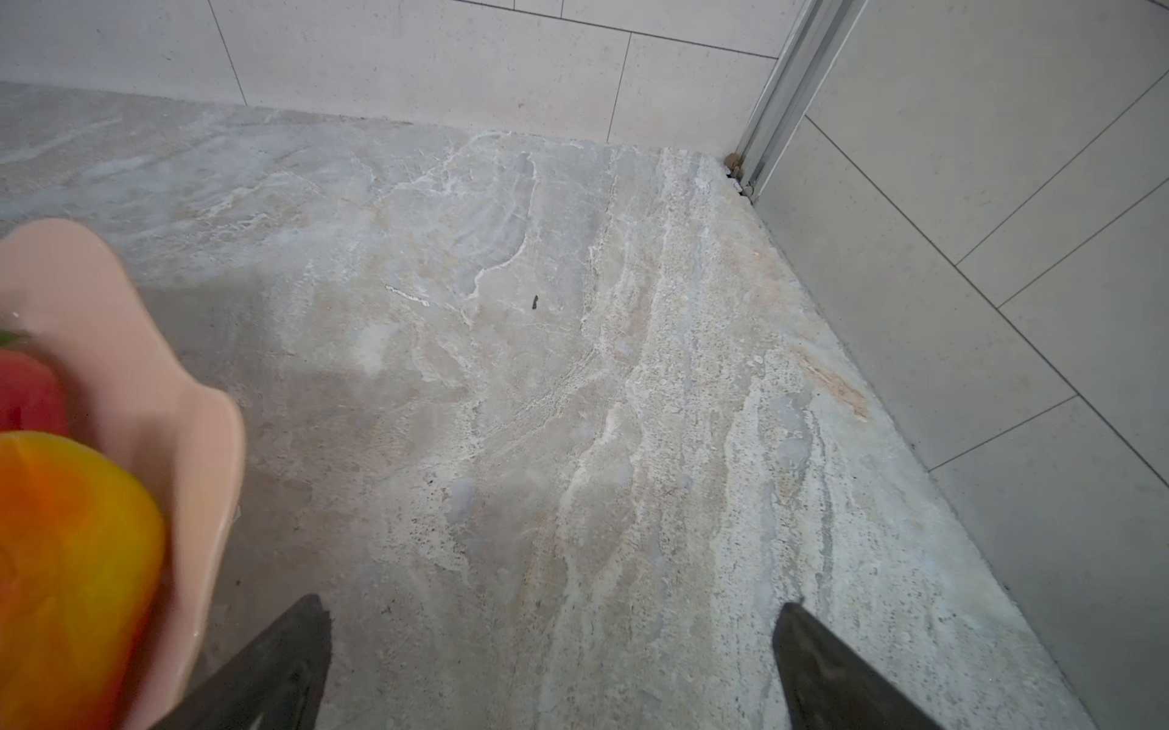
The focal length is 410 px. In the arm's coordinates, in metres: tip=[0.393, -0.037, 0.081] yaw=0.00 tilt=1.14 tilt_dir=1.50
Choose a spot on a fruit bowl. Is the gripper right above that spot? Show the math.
Fruit bowl: pixel (87, 330)
Going straight down, the gripper lands at: (535, 656)
Gap right in the picture ≈ -0.147 m
Gap up in the picture ≈ 0.072 m
Picture right, in the arm's axes = (cos(yaw), sin(yaw)) = (cos(0.00), sin(0.00)) = (1.000, 0.000)
Picture up, in the arm's axes = (-sin(yaw), cos(yaw)) = (0.000, 1.000)
Move = gap right × picture right + gap up × picture up = -0.147 × (1.000, 0.000) + 0.072 × (0.000, 1.000) = (-0.147, 0.072) m
Target = tip + move = (0.393, -0.037) + (-0.147, 0.072) = (0.246, 0.035) m
Distance to move = √((-0.147)² + 0.072²) = 0.164 m
Lined up (within 0.02 m)? 0.164 ≥ 0.02, so no
